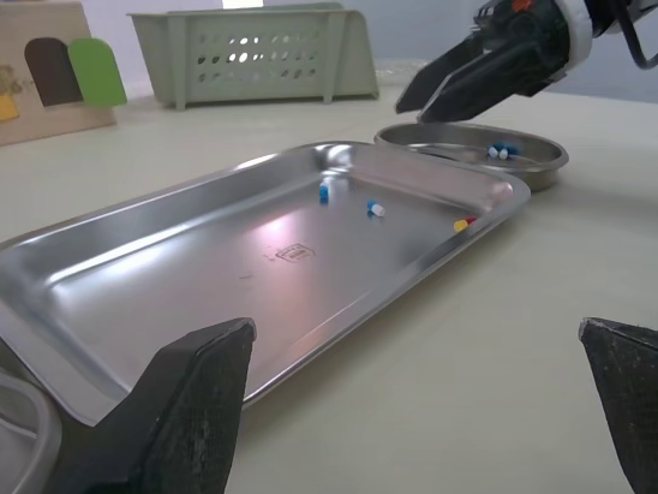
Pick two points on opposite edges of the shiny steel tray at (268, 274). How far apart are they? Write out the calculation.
Physical span ≈ 30.1 cm
Opposite edges: (20, 358), (528, 188)
Span in pixels = √((528 - 20)² + (358 - 188)²) = 536 px
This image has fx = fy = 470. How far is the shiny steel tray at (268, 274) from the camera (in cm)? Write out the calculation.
Distance = focal length × physical span / span in pixels = 470 × 30.1 / 536 = 26.4 cm
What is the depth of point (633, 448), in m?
0.084
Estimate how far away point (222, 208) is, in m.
0.365
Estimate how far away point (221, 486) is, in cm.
8.1
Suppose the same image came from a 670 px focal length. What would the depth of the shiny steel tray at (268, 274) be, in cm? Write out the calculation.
Distance = focal length × physical span / span in pixels = 670 × 30.1 / 536 = 37.6 cm
